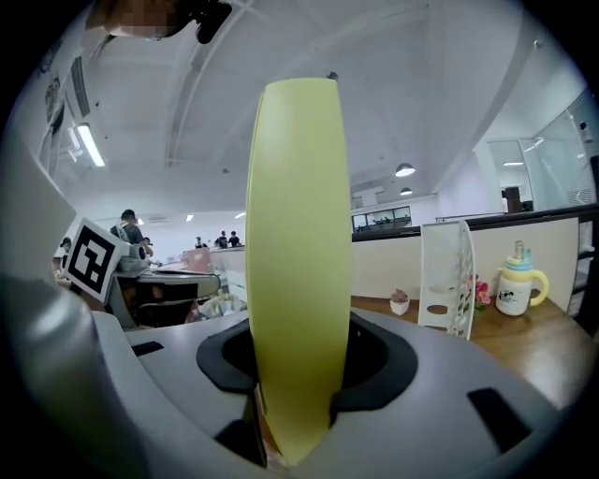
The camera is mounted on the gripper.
What is the depth value of point <180, 244>?
(a) 13 feet
(b) 6 feet
(c) 3 feet
-> (a) 13 feet
Tell me: the folder near <293, 253> or point <196, 135>, which is nearer the camera?
(a) the folder near <293, 253>
(b) point <196, 135>
-> (a) the folder near <293, 253>
How distant is the folder near <293, 253> from point <196, 135>?
(a) 18 feet
(b) 8 feet
(c) 12 feet
(d) 27 feet
-> (c) 12 feet
